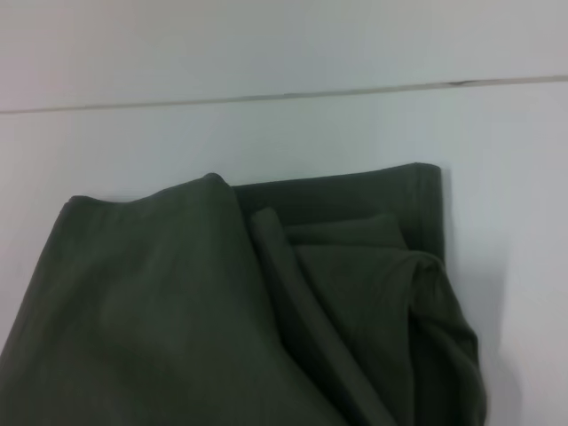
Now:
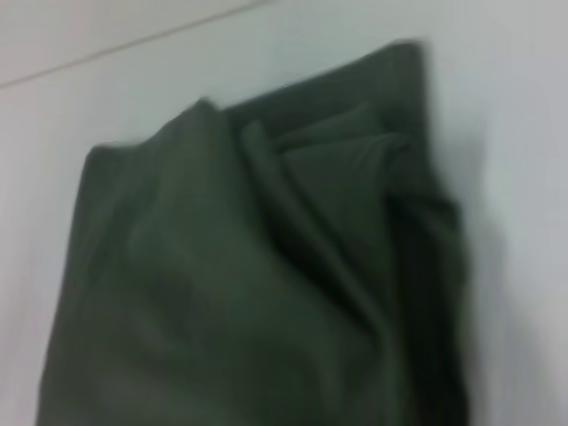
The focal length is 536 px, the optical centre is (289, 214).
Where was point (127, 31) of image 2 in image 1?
[131, 93]
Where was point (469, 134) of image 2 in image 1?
[486, 264]
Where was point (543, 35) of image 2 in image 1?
[566, 182]
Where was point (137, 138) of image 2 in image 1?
[121, 202]
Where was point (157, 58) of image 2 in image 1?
[160, 125]
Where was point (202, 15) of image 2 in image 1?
[216, 95]
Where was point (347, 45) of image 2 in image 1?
[365, 153]
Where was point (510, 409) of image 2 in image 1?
out of view
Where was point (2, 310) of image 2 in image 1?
out of view
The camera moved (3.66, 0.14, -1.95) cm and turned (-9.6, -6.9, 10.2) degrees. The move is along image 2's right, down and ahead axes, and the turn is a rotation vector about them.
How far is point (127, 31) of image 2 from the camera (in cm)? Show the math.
Match in image 1: (131, 93)
Lens distortion: small
Corrected for the turn = (131, 93) rotated by (9.6, 6.9, -10.2) degrees = (166, 25)
Disparity in x = 166 - 127 = 39 px
Pixels from centre = 166 - 289 = -123 px
Depth = (focal length · move right - pixels from centre · move ahead) / disparity = (536 · 3.66 - (-123) · (-1.95)) / 39 = (1961.76 - 239.85) / 39 = 1721.91 / 39 = 44.2 cm
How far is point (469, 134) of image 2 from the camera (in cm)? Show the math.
Match in image 1: (486, 264)
Lens distortion: small
Corrected for the turn = (486, 264) rotated by (9.6, 6.9, -10.2) degrees = (562, 131)
Disparity in x = 562 - 469 = 93 px
Pixels from centre = 562 - 289 = 273 px
Depth = (focal length · move right - pixels from centre · move ahead) / disparity = (536 · 3.66 - 273 · (-1.95)) / 93 = (1961.76 - (-532.35)) / 93 = 2494.11 / 93 = 26.8 cm
